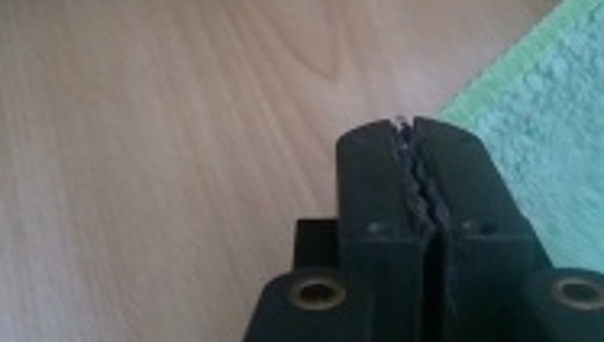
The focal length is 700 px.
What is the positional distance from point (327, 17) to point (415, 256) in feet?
0.373

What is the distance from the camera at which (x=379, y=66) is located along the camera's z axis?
17.4 cm

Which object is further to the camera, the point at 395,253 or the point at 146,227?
the point at 146,227

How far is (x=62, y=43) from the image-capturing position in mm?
183

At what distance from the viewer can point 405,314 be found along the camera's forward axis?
0.081m

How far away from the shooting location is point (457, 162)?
3.59 inches

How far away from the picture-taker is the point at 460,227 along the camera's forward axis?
78 mm

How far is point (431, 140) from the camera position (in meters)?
0.099

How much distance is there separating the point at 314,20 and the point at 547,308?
126 mm

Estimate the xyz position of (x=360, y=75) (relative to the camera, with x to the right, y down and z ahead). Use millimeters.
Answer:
(15, -24, 173)

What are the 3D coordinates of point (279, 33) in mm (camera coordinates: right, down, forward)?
(-5, -35, 180)

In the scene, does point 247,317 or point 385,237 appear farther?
point 247,317

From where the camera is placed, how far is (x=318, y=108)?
170mm

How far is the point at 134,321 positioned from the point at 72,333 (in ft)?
0.042

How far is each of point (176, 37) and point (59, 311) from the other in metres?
0.073

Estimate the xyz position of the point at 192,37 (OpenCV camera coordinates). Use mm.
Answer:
(-28, -35, 181)

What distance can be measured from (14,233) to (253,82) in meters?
0.065

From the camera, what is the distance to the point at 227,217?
16.0 centimetres

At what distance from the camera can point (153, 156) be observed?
16.8 centimetres

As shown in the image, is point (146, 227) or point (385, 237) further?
point (146, 227)

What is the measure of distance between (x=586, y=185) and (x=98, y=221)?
111 millimetres
